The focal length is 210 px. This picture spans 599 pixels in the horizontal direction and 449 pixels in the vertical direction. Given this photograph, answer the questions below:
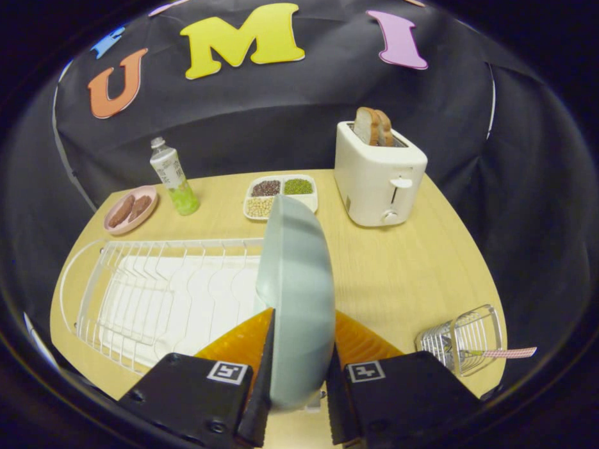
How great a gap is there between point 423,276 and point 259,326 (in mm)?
291

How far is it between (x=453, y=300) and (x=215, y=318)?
0.365 m

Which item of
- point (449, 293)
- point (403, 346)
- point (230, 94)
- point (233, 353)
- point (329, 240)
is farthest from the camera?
point (230, 94)

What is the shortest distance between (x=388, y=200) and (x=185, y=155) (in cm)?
61.2

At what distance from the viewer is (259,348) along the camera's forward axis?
8.5 centimetres

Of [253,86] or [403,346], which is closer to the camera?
[403,346]

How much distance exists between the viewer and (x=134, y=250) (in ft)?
1.122

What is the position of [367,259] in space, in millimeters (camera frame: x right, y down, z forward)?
(115, 67, 332)

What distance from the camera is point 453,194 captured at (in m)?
0.695

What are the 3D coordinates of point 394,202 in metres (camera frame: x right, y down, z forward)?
(0.159, -0.044, 0.318)

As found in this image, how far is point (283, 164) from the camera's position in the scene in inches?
24.27

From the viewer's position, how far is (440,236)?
0.353m

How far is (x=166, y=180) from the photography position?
1.177ft

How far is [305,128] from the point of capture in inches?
20.70

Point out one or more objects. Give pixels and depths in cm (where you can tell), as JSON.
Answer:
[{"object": "pale blue-green plate", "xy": [296, 295]}, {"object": "wooden table", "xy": [396, 269], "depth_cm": 30.5}, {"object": "spoon", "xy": [501, 354]}]

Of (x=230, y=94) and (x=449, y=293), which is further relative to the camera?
(x=230, y=94)

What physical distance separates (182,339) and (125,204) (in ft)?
1.776

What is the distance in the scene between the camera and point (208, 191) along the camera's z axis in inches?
20.77
